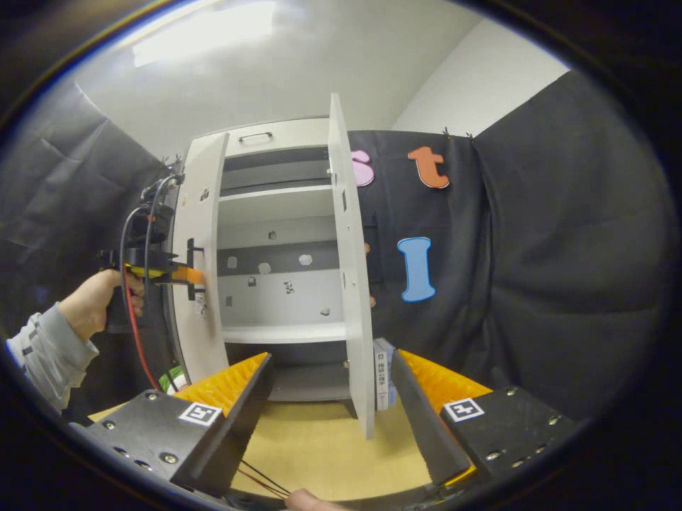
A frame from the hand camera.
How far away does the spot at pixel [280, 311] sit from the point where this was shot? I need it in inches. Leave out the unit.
32.5
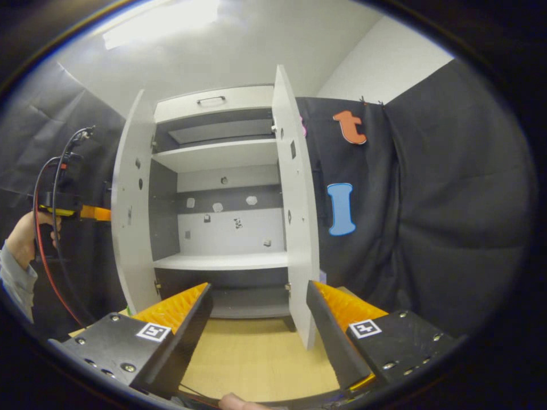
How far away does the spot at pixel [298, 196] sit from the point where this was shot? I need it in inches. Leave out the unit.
14.0
